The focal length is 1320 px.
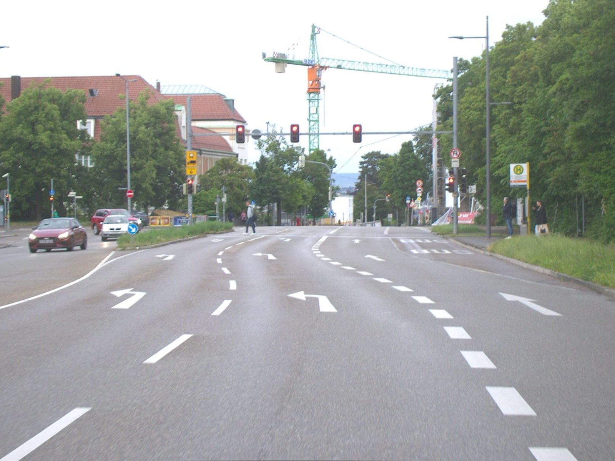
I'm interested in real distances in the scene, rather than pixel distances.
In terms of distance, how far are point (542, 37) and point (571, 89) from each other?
2261cm

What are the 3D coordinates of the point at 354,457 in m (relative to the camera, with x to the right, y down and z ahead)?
(0.31, 1.46, 8.54)

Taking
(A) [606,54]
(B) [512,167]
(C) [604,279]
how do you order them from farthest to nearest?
(B) [512,167]
(A) [606,54]
(C) [604,279]

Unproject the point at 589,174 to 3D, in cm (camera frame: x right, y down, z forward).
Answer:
(1182, -233, 5534)

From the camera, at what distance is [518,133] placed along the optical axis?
6437 cm

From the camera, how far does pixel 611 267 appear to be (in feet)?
93.8

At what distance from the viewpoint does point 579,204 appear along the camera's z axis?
61283 mm

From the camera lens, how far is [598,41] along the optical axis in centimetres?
5171

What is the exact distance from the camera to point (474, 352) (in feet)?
49.2

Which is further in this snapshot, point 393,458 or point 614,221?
point 614,221

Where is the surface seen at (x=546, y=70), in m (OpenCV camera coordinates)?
(12.42, -8.28, 68.79)

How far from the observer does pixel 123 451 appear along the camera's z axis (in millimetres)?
8628

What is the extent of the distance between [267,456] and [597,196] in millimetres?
46446

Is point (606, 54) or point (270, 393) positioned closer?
point (270, 393)

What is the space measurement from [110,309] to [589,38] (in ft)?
122

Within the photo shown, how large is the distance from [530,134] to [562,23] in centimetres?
883

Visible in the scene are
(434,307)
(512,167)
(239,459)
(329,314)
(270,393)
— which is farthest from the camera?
(512,167)

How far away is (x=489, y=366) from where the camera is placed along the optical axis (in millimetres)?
13521

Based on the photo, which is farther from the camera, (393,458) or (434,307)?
(434,307)

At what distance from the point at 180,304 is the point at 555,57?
151 ft

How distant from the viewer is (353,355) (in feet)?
47.6

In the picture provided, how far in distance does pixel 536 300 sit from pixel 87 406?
45.9ft

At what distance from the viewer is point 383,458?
841 cm
